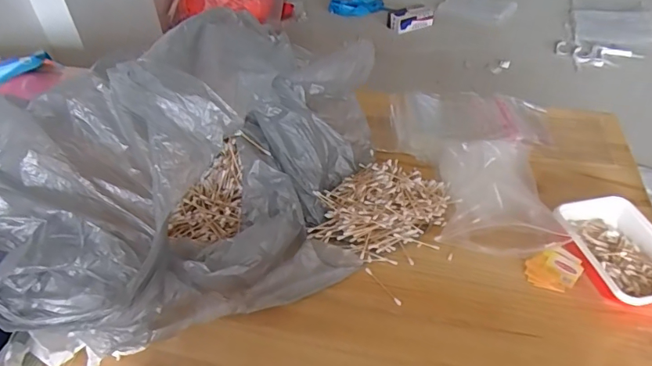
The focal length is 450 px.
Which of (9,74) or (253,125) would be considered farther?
(9,74)

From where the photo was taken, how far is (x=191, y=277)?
53.9cm

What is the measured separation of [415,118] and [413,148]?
78 mm

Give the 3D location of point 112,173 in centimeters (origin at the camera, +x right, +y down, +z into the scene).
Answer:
(-26.9, -1.2, 55.6)

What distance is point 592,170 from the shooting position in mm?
769

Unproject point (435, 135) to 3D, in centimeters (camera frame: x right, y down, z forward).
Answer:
(19.5, -8.3, 82.9)

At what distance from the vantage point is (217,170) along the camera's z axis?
0.69m

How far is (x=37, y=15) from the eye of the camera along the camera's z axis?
4.436 ft

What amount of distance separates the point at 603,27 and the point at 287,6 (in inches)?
55.29

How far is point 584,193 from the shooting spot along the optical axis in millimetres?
739

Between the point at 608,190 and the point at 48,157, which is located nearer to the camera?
the point at 48,157

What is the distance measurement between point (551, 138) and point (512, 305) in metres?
0.35

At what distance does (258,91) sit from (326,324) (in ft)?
1.03

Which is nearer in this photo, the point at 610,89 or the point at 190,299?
the point at 190,299

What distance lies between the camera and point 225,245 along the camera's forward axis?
57.3 centimetres

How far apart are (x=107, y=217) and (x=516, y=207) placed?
0.54 m

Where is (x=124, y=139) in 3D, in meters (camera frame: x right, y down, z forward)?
(-0.263, -0.056, 0.578)

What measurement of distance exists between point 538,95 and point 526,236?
52.14 inches

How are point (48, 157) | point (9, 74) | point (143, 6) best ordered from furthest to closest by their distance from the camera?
point (143, 6) > point (9, 74) > point (48, 157)

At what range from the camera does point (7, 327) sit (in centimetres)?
44.1

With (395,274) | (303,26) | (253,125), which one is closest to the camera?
(395,274)

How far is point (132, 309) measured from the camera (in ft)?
1.49

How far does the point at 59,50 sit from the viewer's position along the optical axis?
1.35 meters
